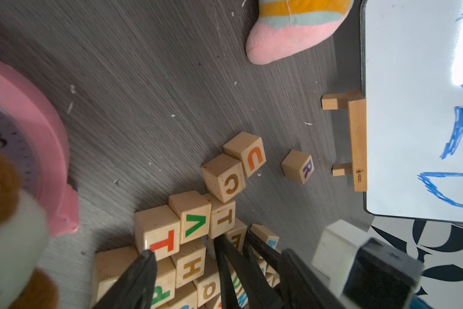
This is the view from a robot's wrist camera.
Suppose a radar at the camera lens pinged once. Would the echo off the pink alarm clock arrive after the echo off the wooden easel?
no
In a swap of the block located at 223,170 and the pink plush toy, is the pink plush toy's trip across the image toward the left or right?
left
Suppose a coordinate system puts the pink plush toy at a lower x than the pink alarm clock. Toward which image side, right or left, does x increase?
left
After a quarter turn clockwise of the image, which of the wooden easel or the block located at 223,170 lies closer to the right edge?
the wooden easel
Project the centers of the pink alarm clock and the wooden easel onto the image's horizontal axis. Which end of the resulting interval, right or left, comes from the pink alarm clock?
left
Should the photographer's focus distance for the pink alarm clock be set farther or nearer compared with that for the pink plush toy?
nearer
